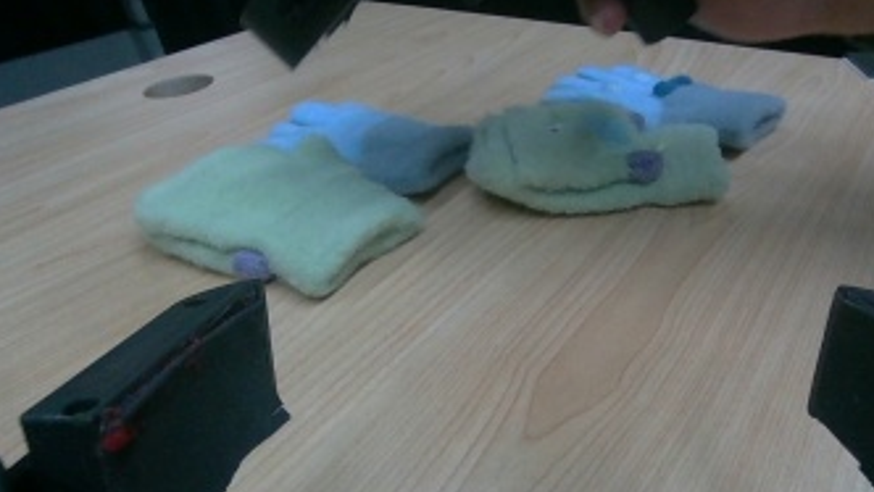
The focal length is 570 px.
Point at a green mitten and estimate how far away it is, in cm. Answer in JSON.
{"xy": [267, 214], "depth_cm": 22.8}
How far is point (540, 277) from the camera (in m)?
0.219
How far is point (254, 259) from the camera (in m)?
0.218
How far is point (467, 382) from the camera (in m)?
0.180
